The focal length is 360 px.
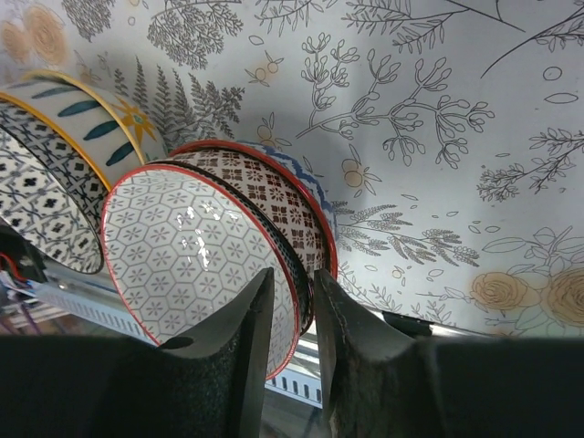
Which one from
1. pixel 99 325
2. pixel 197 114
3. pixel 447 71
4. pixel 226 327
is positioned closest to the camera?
pixel 226 327

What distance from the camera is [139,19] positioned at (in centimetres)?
22.2

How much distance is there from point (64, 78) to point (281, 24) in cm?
12.4

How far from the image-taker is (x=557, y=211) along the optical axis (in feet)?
0.56

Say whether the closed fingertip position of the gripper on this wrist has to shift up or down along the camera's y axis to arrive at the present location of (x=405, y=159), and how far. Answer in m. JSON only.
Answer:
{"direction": "up", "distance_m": 0.053}

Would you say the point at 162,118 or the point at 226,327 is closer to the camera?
the point at 226,327

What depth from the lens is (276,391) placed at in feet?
1.13

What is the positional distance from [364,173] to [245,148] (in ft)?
0.25

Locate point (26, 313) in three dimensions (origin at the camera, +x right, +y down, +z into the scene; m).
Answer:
(-0.399, 0.133, 0.523)

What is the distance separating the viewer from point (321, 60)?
187 mm

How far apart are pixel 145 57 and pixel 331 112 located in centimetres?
13.3

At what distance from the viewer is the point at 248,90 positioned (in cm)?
21.3

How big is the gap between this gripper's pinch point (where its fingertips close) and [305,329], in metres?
0.03

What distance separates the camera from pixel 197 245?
210mm

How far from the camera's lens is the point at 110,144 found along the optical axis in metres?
0.19

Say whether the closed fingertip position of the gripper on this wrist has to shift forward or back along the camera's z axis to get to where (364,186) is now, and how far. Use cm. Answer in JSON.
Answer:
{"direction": "forward", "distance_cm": 6.0}

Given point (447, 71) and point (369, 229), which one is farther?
point (369, 229)

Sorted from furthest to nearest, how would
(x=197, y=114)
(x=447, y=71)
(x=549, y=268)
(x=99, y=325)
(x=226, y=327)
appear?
(x=99, y=325)
(x=197, y=114)
(x=549, y=268)
(x=447, y=71)
(x=226, y=327)

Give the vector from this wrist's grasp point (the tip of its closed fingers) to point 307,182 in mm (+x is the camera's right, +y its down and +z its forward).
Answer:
(7, -38, 23)

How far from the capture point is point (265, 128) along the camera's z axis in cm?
21.9

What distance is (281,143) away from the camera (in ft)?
0.72

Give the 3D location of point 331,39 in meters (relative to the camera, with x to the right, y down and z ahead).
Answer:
(0.018, -0.093, 0.180)

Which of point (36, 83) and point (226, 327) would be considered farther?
point (36, 83)

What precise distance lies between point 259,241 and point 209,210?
3.3cm

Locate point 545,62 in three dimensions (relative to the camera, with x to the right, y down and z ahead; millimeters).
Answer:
(105, -68, 148)

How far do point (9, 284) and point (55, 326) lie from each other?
9.3cm

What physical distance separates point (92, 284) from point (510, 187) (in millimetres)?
420
